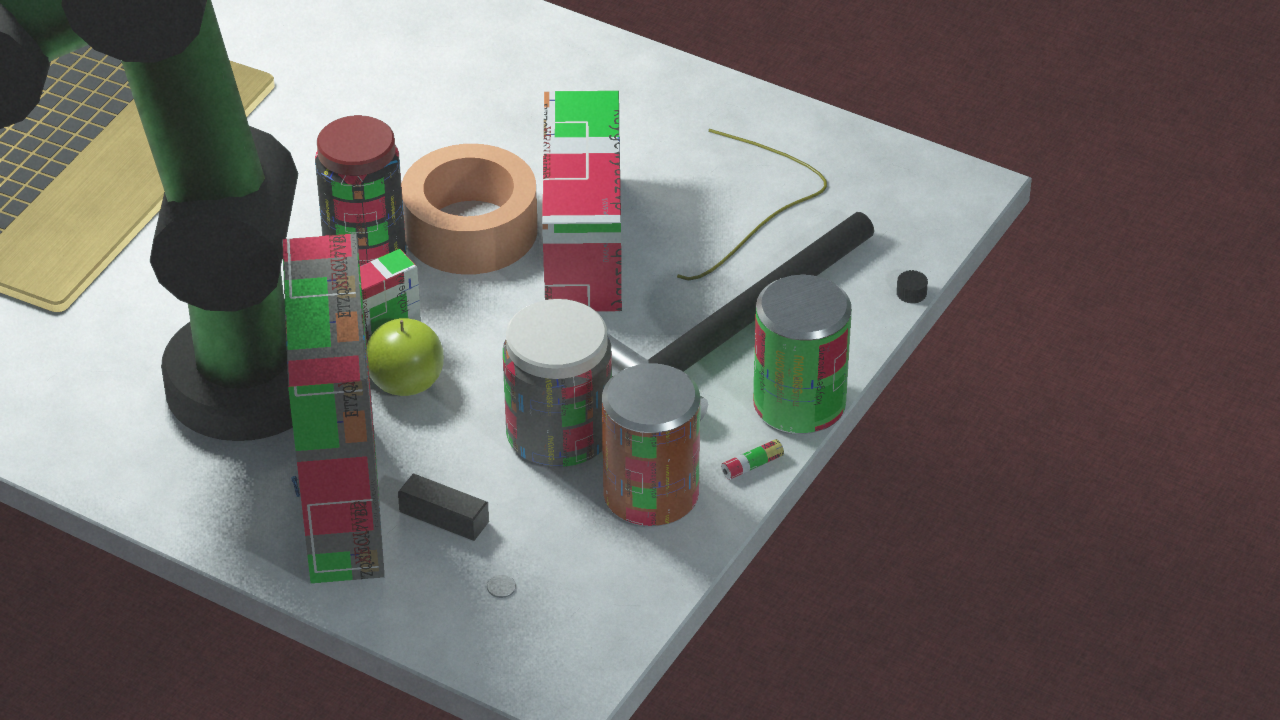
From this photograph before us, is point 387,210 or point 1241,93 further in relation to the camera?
point 1241,93

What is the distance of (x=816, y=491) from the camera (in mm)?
3557

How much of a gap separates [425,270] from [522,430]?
24.5 centimetres

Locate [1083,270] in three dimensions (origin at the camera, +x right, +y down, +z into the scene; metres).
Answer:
(0.552, -0.111, 3.833)

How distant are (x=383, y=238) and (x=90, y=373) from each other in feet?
0.858

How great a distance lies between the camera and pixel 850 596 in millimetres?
3439

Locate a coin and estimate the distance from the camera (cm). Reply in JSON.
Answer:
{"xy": [501, 586], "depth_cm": 231.2}

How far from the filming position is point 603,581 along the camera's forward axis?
231.9 cm

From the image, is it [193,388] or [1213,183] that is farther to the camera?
[1213,183]

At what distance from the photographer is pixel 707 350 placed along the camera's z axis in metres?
2.481

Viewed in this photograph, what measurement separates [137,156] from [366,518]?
0.539 m

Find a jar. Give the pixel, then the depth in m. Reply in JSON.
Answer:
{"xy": [361, 185], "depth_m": 2.482}

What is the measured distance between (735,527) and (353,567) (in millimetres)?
294

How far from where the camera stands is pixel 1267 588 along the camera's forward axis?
3.446 meters

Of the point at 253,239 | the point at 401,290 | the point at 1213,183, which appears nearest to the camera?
the point at 253,239

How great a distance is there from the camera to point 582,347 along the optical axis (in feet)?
7.687

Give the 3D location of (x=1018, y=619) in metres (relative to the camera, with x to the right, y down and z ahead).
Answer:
(0.420, 0.288, 3.414)

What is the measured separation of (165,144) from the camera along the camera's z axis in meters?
2.256

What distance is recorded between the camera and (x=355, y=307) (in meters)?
2.233
